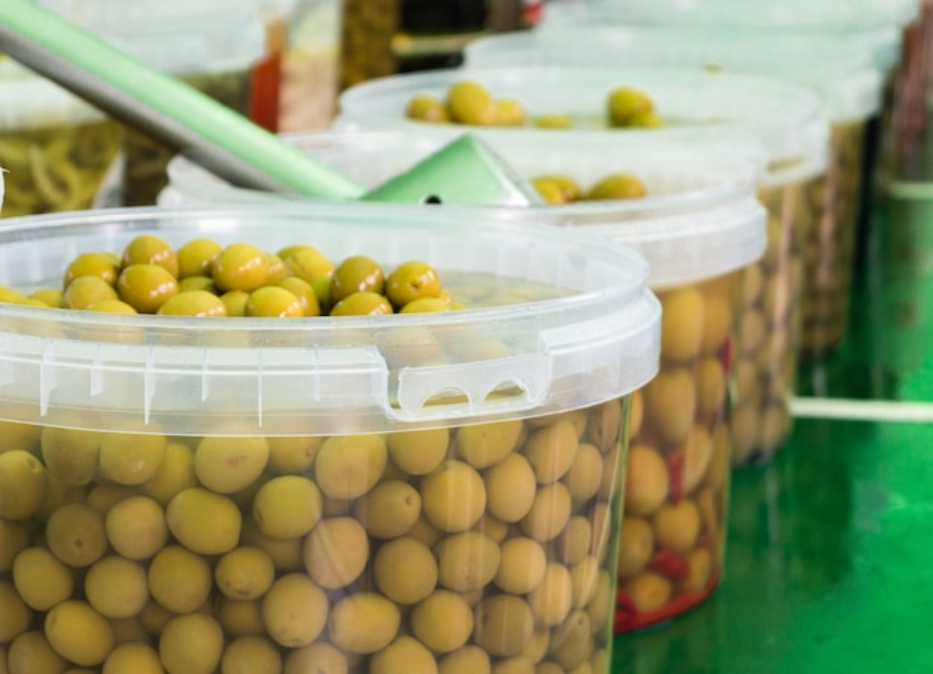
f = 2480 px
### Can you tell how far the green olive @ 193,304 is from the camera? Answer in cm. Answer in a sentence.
The depth is 82.5 cm.

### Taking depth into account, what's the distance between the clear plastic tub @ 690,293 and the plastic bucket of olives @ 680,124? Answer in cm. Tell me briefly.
Around 28.8 cm.

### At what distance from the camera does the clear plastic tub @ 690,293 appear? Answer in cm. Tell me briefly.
Approximately 97.7 cm.

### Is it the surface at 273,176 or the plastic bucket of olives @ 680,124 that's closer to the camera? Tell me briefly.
Closer: the surface at 273,176

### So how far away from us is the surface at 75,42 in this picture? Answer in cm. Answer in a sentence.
That's 91.7 cm.

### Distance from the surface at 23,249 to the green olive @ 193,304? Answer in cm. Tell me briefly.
Estimated: 9.0 cm.

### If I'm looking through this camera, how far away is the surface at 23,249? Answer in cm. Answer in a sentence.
The depth is 88.2 cm.

